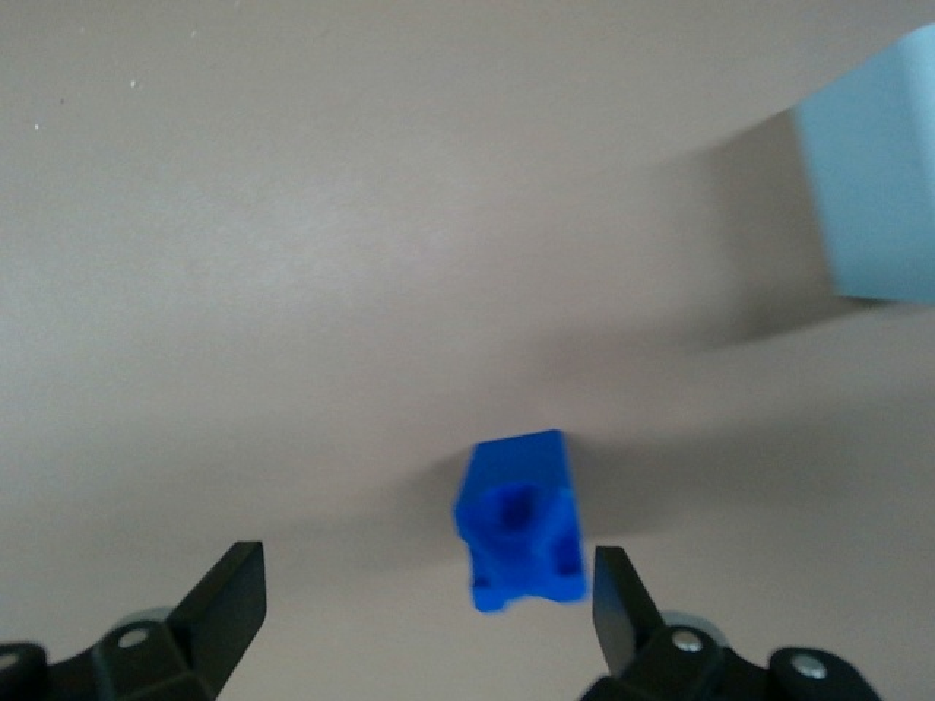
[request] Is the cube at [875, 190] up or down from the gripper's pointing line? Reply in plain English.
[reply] In the gripper's frame, the vertical direction toward the cube at [875, 190] is up.
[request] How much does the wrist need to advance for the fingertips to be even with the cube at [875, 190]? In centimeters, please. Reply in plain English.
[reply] In the gripper's forward direction, the gap from the tips to the cube at [875, 190] measures 7cm.
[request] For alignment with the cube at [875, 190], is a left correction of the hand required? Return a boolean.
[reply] False
